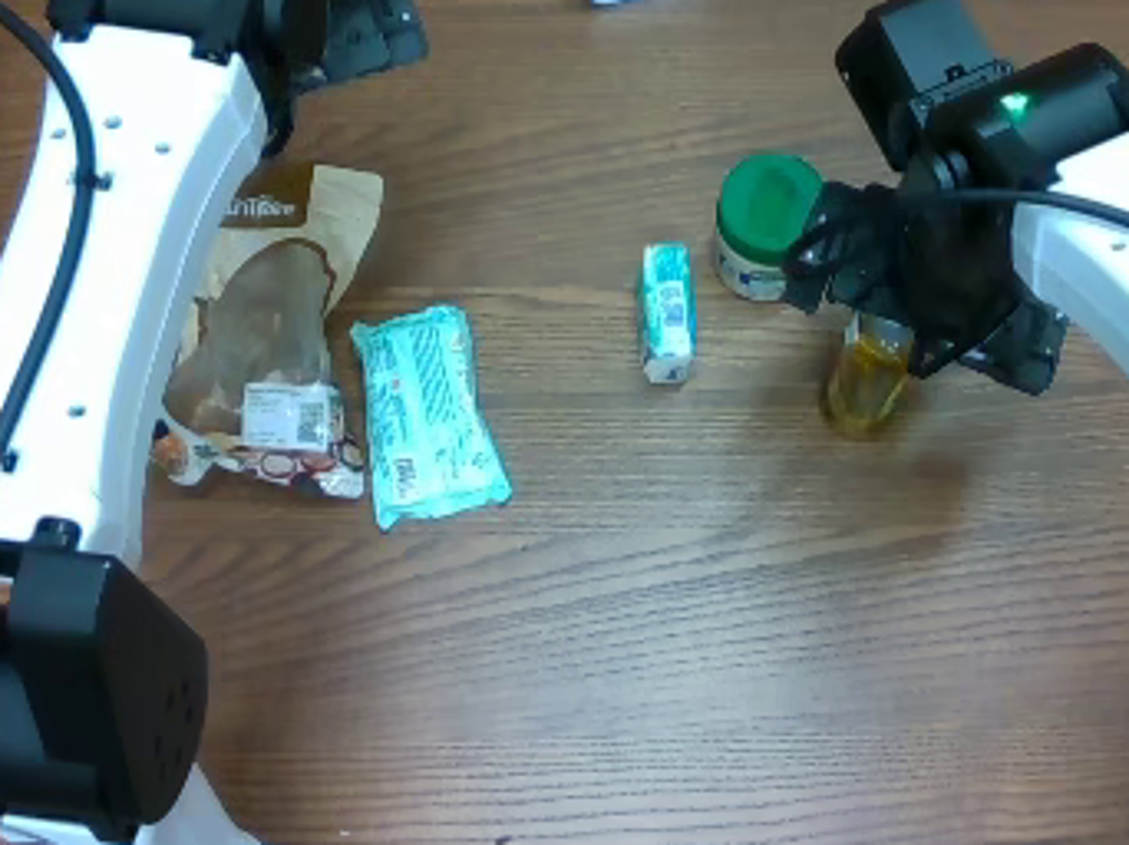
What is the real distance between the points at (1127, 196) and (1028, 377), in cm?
22.8
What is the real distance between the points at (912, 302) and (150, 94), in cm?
37.3
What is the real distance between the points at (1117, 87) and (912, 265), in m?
0.153
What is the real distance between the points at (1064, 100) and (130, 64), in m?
0.334
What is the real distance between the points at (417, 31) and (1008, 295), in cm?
31.5
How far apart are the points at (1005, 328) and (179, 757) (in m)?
0.428
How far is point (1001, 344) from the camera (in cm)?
73.1
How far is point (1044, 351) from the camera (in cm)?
75.3
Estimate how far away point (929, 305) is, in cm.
71.0
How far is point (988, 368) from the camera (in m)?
0.743
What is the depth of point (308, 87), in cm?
70.3
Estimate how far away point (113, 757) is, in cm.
45.1
